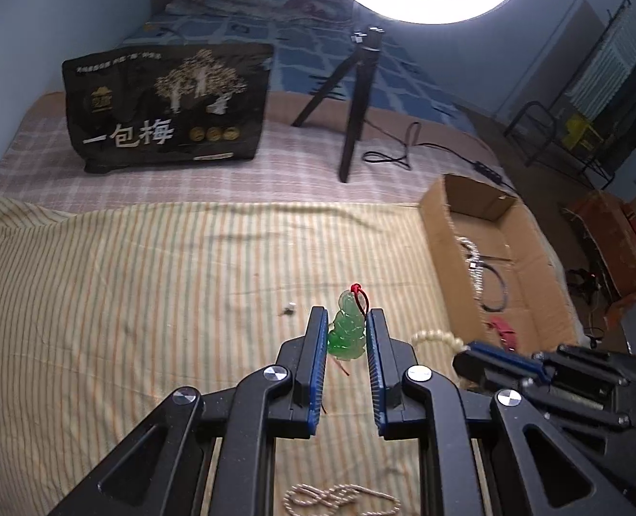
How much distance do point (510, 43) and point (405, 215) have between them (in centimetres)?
194.6

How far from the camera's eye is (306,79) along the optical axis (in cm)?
56.3

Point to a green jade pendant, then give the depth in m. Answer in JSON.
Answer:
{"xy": [346, 333], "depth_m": 0.123}

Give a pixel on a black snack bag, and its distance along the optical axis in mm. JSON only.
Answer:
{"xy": [167, 109], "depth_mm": 261}

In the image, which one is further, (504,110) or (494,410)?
(504,110)

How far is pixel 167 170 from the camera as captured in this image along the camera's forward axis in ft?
1.03

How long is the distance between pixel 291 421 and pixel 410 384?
35 mm

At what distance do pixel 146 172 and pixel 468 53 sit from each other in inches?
76.89

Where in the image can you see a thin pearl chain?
(341, 501)

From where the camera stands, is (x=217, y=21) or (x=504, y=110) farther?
(x=504, y=110)

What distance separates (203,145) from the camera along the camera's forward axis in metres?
0.31

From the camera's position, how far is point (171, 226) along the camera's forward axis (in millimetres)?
275

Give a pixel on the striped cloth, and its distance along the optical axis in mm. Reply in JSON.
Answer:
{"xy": [150, 299], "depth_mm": 234}

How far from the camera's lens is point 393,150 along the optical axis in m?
0.46

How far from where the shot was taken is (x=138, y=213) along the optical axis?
27.0cm

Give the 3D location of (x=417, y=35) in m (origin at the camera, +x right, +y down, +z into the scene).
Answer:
(0.546, -1.285, 1.284)

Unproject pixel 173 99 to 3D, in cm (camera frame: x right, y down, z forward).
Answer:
(-15.7, -16.4, 25.5)

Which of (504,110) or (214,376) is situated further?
(504,110)

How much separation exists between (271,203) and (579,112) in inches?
93.10

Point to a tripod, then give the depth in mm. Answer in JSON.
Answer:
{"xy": [357, 97], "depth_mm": 327}

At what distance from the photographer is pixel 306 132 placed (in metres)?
0.42

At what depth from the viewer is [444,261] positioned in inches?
12.45
